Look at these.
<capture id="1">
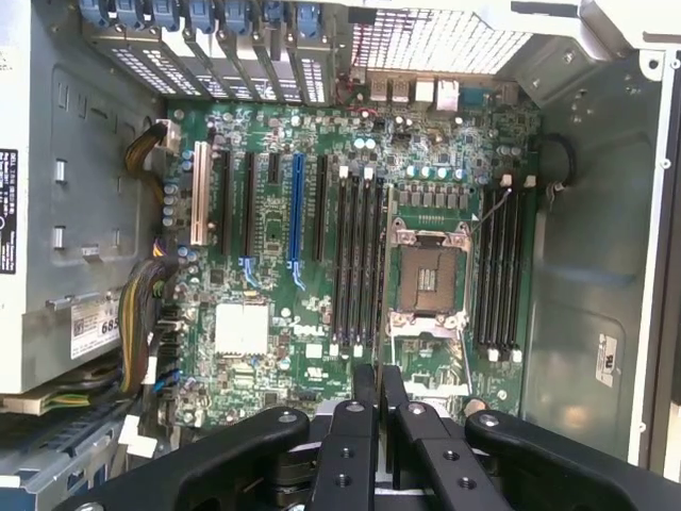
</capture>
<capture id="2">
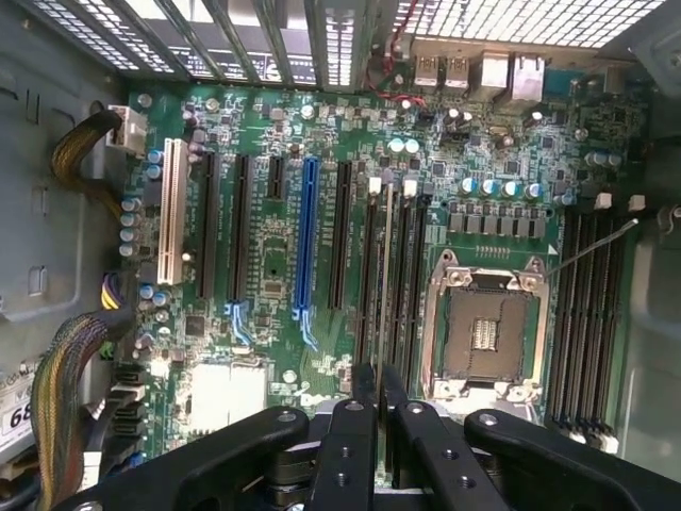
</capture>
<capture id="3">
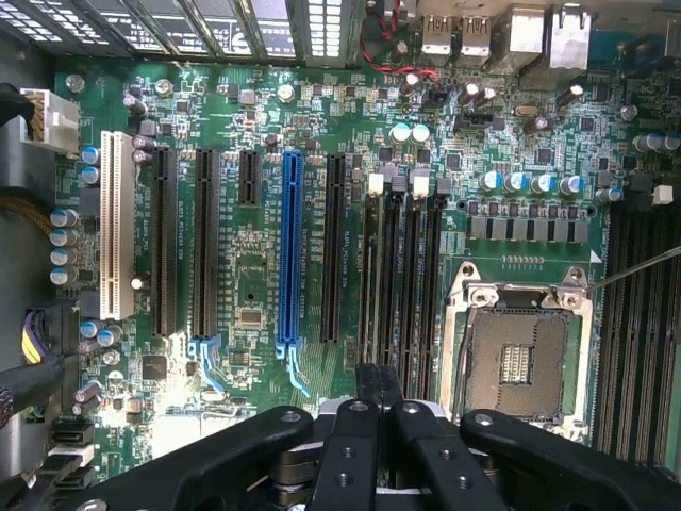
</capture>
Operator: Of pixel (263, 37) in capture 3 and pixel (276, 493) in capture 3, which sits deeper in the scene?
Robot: I'd go with pixel (263, 37) in capture 3.
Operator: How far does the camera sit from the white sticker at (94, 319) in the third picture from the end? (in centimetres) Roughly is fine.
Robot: Estimated at 28 cm.
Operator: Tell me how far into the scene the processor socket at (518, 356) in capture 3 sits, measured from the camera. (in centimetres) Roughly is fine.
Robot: Roughly 21 cm.
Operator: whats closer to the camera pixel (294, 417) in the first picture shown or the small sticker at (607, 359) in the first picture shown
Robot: Looks like pixel (294, 417) in the first picture shown.
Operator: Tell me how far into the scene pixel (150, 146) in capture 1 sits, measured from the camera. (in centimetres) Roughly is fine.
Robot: Roughly 29 cm.
